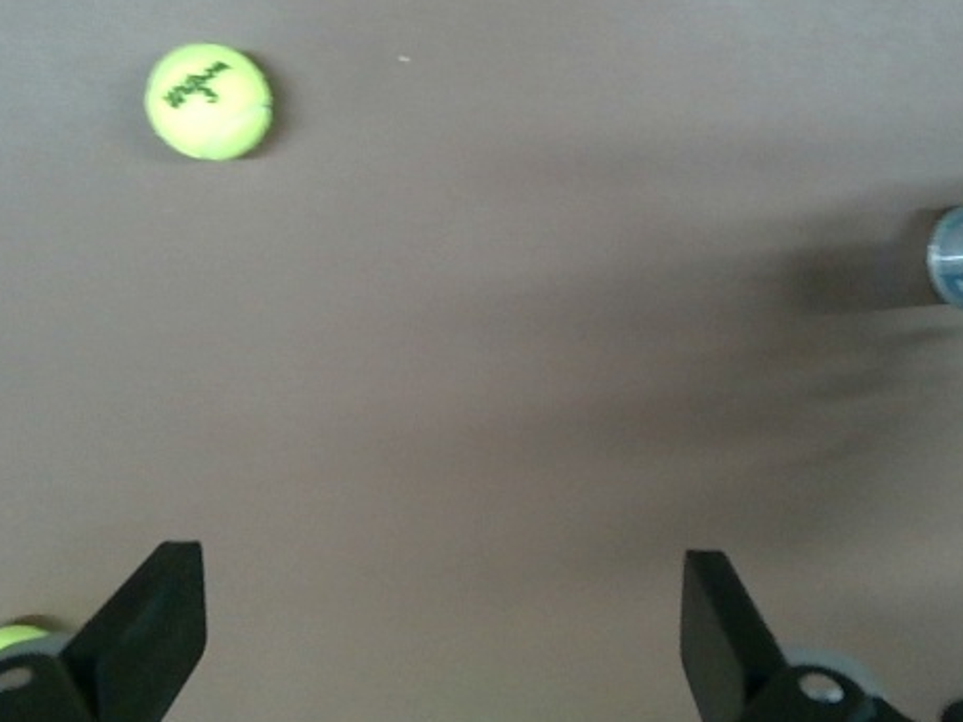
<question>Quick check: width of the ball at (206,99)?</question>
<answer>7.1 centimeters</answer>
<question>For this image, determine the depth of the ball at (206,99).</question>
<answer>46.2 centimeters</answer>
